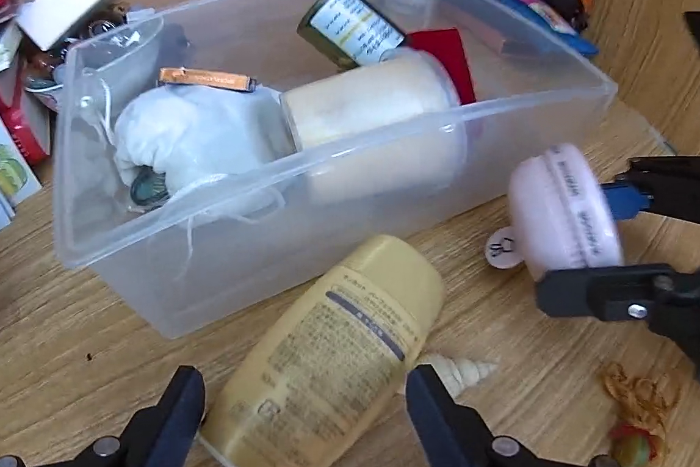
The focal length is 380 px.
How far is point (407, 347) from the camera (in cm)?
12.7
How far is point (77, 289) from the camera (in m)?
0.158
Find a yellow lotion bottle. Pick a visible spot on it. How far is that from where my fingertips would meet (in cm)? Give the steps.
Where the fingertips would meet: pixel (304, 374), depth ≈ 13.1 cm
Yellow lotion bottle: pixel (324, 370), depth ≈ 11.5 cm
Forward = object depth − fingertip depth = 11.5 − 13.1 = -1.6 cm
Right of the fingertips ≈ 0.6 cm
Down from the fingertips ≈ -0.5 cm
Total distance = √(forward² + right² + down²) = √((-1.6)² + 0.6² + (-0.5)²) = 1.8 cm
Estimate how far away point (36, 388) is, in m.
0.133
